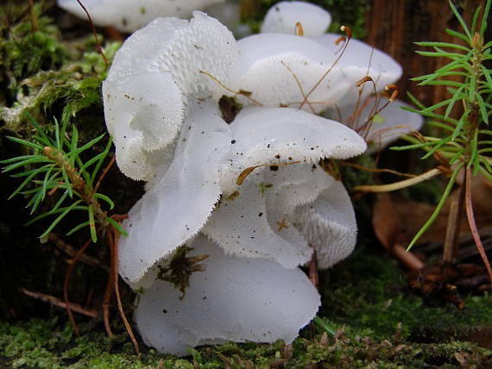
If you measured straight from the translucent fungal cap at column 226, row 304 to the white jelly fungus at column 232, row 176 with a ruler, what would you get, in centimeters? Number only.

2.4

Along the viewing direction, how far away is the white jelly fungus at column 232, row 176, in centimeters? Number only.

12.5

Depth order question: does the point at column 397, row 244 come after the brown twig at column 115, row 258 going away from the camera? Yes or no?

Yes

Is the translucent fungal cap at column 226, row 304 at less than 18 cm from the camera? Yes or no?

Yes

